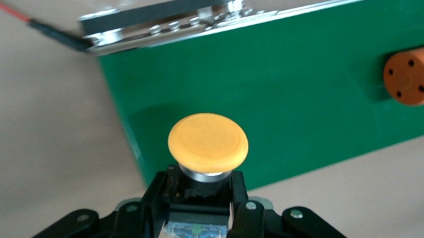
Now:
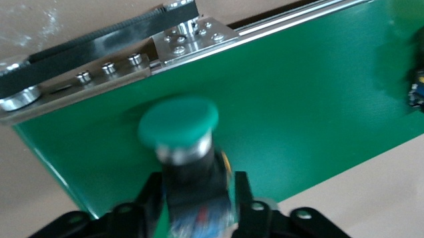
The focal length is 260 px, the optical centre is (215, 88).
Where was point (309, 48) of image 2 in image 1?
[333, 28]
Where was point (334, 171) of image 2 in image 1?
[352, 152]
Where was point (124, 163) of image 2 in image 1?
[173, 105]
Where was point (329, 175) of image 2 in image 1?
[347, 156]
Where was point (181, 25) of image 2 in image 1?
[229, 4]
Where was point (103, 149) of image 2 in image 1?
[159, 89]
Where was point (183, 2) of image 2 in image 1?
out of view
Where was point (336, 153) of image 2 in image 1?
[354, 133]
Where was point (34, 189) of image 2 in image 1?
[86, 139]
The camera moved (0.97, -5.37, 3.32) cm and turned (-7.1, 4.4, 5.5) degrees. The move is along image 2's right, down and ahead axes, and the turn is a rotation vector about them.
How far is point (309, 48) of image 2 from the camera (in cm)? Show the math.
In image 1: (333, 28)
Lens distortion: small
Corrected for the turn = (333, 28) rotated by (7.1, -4.4, -5.5) degrees = (306, -15)
Disparity in y = -15 - 48 = -63 px
Pixels from centre = -15 - 88 = -103 px
Depth = (focal length × move down - pixels from centre × move ahead) / disparity = (260 × (-5.37) - (-103) × 3.32) / (-63) = (-1396.2 - (-341.96)) / (-63) = -1054.24 / (-63) = 16.7 cm
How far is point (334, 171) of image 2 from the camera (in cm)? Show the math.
In image 1: (352, 152)
Lens distortion: small
Corrected for the turn = (352, 152) rotated by (7.1, -4.4, -5.5) degrees = (329, 105)
Disparity in y = 105 - 171 = -66 px
Pixels from centre = 105 - 88 = 17 px
Depth = (focal length × move down - pixels from centre × move ahead) / disparity = (260 × (-5.37) - 17 × 3.32) / (-66) = (-1396.2 - 56.44) / (-66) = -1452.64 / (-66) = 22.0 cm
